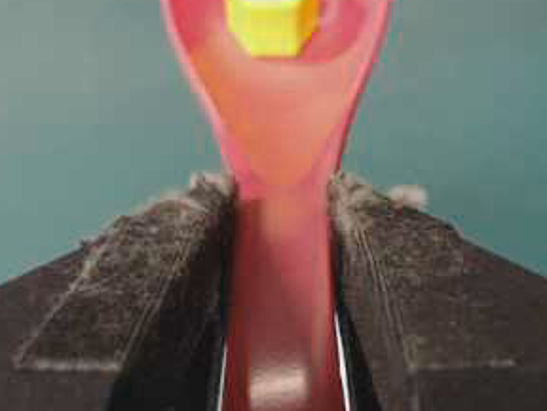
### Could you tell me how far apart the spot at pixel (71, 240) and the spot at pixel (97, 65) really are? (in cm) Answer in a sentence.
The segment joining the spot at pixel (71, 240) and the spot at pixel (97, 65) has a length of 8.9 centimetres.

### Work out how far the spot at pixel (97, 65) is from the camera's viewpoint. (in cm) Answer in a sentence.
Judging by eye, the spot at pixel (97, 65) is 51.0 centimetres from the camera.

### Check whether the distance from the camera to the spot at pixel (506, 77) exceeds 30 centimetres. Write 1 for yes and 0 for no.
1

### What is the distance between the camera and the spot at pixel (492, 212)? (in cm) Answer in a sentence.
From the lens, the spot at pixel (492, 212) is about 44.0 centimetres away.

### How far apart, point to point, are the spot at pixel (460, 16) and the spot at pixel (511, 126)? (in cm) Answer in a sentence.
The segment joining the spot at pixel (460, 16) and the spot at pixel (511, 126) has a length of 6.3 centimetres.

### Along the viewing direction, how far away is the spot at pixel (511, 126)? (in cm) Answer in a sentence.
In this image, the depth of the spot at pixel (511, 126) is roughly 46.4 centimetres.

